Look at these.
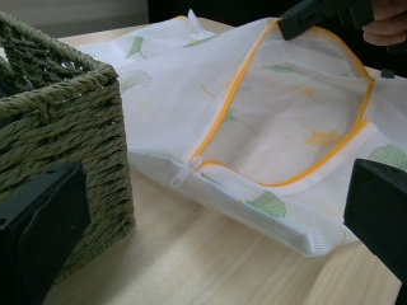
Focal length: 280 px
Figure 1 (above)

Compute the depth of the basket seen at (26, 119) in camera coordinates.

roughly 11cm

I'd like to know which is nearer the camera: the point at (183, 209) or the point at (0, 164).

the point at (0, 164)

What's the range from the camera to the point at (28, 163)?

roughly 12cm

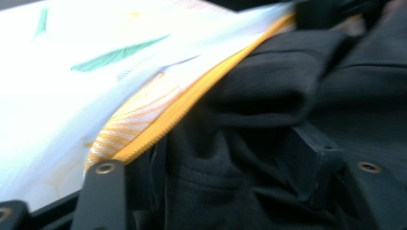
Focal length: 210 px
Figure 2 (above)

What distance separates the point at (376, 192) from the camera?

roughly 6cm

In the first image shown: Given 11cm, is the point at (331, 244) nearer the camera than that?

no

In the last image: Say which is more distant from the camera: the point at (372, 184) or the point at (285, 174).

the point at (285, 174)

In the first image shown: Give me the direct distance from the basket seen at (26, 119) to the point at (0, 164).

roughly 2cm

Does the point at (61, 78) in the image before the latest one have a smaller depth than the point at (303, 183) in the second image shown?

no

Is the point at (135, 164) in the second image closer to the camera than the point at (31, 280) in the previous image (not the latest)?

no

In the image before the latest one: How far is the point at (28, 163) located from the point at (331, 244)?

roughly 20cm

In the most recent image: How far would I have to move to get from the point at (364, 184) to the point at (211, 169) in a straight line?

roughly 6cm

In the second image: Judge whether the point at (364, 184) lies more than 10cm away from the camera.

no

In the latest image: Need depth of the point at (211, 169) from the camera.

roughly 9cm

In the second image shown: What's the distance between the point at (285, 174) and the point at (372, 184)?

roughly 4cm

